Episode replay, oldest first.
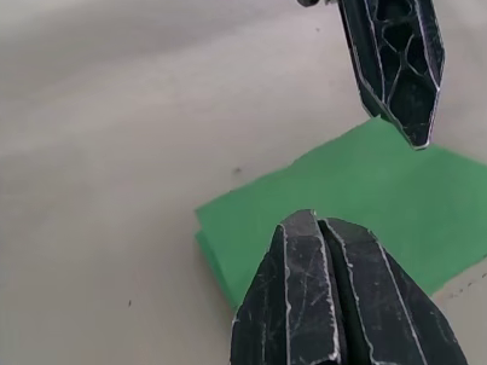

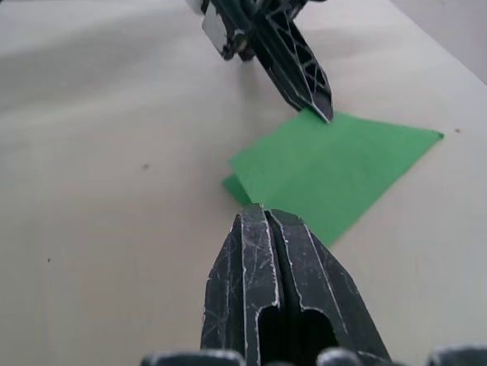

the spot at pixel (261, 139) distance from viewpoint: 0.20m
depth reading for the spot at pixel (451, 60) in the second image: 0.29m
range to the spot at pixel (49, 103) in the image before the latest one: 0.26m
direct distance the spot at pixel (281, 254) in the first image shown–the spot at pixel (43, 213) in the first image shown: 0.18m
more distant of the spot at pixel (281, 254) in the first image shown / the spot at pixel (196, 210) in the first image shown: the spot at pixel (196, 210) in the first image shown
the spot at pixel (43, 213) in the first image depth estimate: 0.22m
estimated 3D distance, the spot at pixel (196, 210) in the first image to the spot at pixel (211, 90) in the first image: 0.08m
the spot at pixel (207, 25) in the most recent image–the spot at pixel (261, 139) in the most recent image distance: 0.09m
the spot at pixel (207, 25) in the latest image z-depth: 0.21m
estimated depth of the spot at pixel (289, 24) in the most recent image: 0.19m
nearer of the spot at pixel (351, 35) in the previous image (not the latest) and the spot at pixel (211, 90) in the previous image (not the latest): the spot at pixel (351, 35) in the previous image (not the latest)
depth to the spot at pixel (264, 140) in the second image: 0.20m
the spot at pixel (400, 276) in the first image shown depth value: 0.07m
